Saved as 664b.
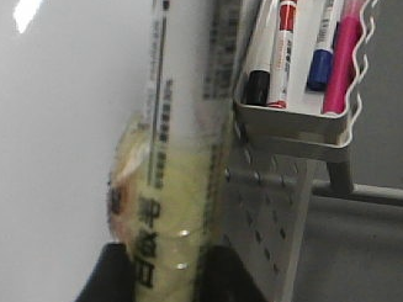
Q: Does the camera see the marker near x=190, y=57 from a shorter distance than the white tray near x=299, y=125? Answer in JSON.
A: {"value": true}
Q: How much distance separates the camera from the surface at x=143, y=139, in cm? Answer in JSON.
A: {"value_cm": 11.3}
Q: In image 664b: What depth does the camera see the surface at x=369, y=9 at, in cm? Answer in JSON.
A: {"value_cm": 47.7}
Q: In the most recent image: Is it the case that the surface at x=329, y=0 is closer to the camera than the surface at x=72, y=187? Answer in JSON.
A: {"value": false}
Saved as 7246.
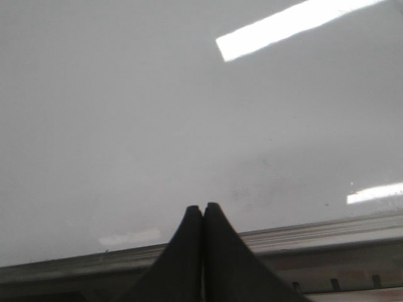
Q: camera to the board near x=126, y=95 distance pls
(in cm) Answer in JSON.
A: {"value_cm": 32.0}
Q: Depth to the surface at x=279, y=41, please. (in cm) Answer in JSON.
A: {"value_cm": 26.0}
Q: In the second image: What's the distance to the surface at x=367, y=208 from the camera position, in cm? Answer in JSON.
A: {"value_cm": 22.2}
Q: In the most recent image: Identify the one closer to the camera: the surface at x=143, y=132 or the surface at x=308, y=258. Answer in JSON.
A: {"value": "surface at x=308, y=258"}
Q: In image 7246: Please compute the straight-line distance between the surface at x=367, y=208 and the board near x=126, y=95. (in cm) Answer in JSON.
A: {"value_cm": 24.1}
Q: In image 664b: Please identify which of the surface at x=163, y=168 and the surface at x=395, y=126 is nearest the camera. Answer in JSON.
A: {"value": "surface at x=163, y=168"}
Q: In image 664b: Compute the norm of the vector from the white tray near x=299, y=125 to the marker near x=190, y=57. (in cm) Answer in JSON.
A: {"value_cm": 35.8}
